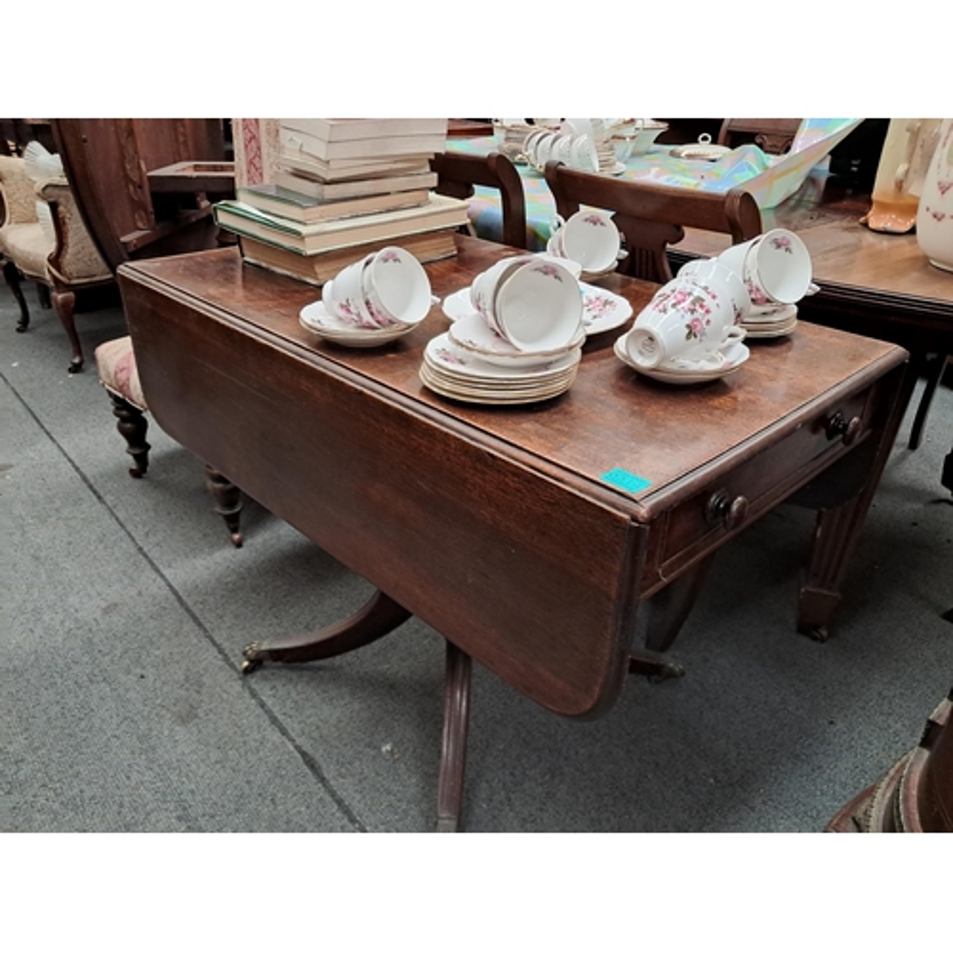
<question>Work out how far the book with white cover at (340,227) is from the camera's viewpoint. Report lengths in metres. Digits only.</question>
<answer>1.32</answer>
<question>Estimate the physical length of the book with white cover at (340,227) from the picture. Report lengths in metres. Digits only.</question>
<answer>0.29</answer>
